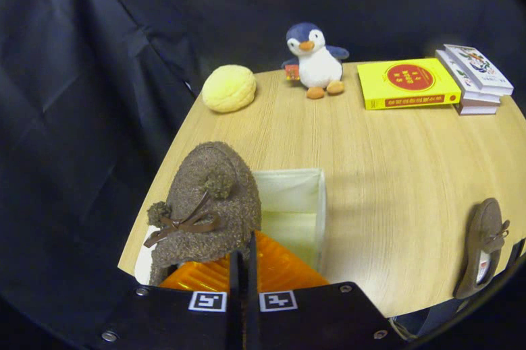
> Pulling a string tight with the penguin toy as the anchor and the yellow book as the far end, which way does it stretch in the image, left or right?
right
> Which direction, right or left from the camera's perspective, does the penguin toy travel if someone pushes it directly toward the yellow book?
right
